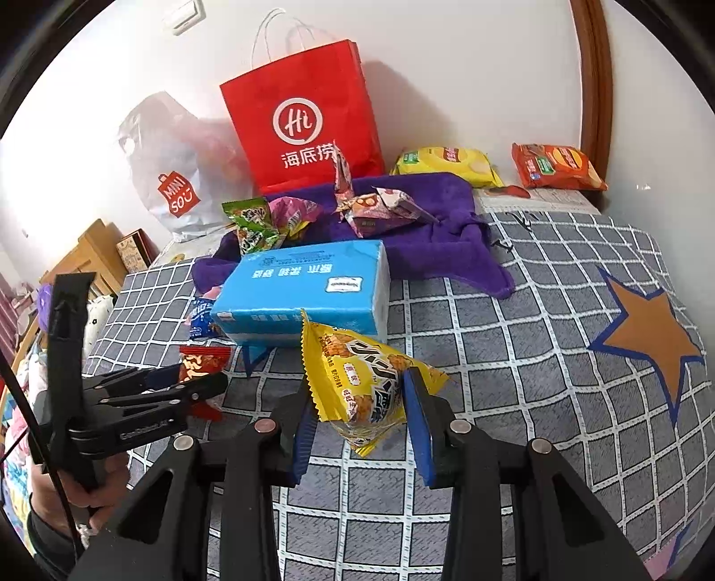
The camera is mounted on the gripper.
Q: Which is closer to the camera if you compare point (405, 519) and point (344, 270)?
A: point (405, 519)
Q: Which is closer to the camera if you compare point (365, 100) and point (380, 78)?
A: point (365, 100)
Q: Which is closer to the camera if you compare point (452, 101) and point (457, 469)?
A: point (457, 469)
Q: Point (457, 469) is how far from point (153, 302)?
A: 0.483 m
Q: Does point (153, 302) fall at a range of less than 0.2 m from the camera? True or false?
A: false
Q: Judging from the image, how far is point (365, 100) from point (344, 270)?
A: 0.298 m
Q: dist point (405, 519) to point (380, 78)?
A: 0.602 m
